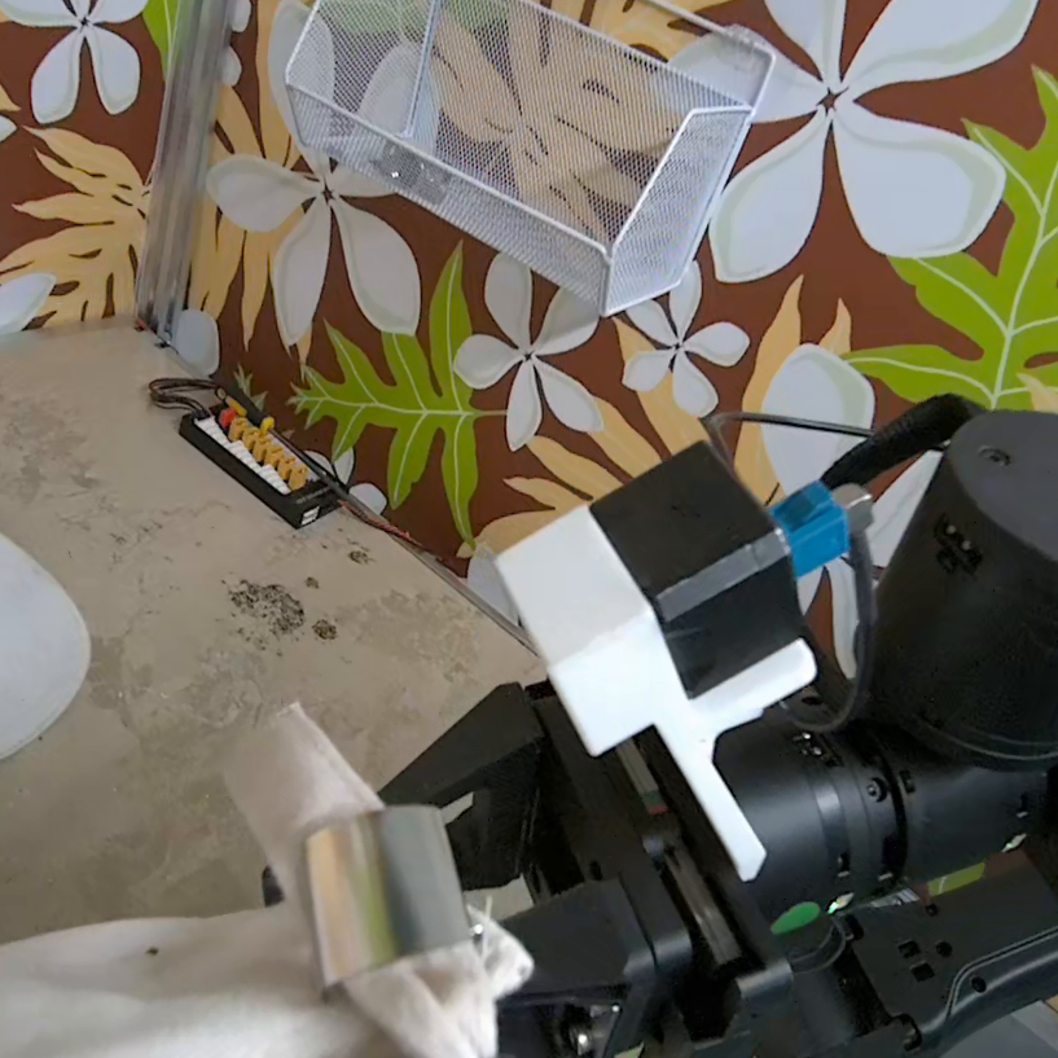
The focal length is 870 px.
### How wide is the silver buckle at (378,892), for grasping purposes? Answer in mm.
~17 mm.

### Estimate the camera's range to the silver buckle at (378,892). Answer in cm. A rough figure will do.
~10 cm.

